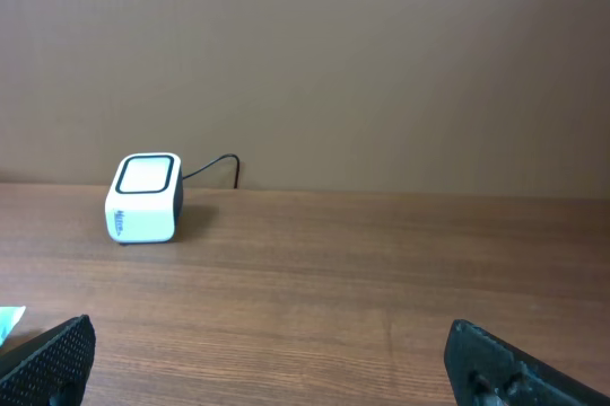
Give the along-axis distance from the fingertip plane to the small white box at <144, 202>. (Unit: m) 0.355 m
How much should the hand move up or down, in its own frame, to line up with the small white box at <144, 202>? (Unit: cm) down: 12.5 cm
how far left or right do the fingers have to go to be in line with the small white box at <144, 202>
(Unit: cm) left: 16.4 cm
